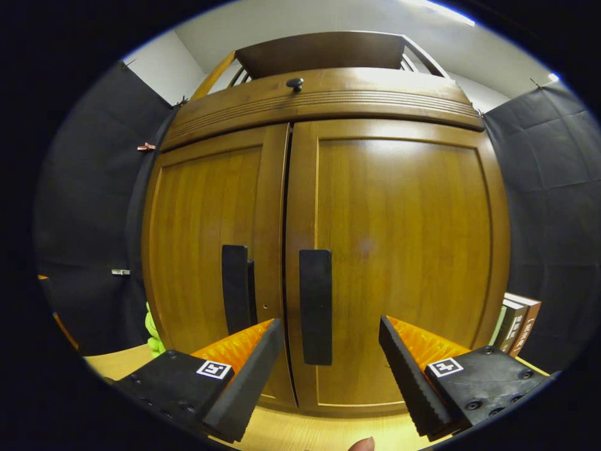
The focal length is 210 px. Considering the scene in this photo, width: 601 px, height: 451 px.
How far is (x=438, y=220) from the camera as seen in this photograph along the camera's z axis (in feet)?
0.601

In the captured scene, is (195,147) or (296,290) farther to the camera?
(195,147)

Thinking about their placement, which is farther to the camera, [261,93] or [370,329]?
[261,93]

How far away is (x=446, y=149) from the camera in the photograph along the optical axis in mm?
186

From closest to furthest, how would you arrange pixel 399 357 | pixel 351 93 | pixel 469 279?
pixel 399 357 < pixel 469 279 < pixel 351 93

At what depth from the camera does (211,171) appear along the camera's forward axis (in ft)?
0.855

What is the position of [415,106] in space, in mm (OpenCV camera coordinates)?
(153, -194, 202)

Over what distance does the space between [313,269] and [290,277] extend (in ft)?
0.172

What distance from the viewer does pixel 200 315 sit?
0.788ft

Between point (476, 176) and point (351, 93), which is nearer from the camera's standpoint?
point (476, 176)

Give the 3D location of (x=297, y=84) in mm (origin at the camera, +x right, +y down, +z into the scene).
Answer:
(-15, -244, 237)

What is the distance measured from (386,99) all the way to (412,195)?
6.74 inches

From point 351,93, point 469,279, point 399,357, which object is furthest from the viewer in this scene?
point 351,93

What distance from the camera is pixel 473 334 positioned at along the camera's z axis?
148 mm

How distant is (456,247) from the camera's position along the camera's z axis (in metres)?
0.174

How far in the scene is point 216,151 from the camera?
263 mm

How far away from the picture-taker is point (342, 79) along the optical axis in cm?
24.0

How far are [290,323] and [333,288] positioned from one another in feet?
0.240

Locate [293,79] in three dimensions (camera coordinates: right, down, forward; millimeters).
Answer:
(-22, -259, 236)

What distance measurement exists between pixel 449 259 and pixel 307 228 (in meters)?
0.166

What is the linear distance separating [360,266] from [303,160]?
0.502 feet

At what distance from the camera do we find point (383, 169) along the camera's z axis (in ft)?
0.674

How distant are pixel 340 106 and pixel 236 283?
0.917 ft
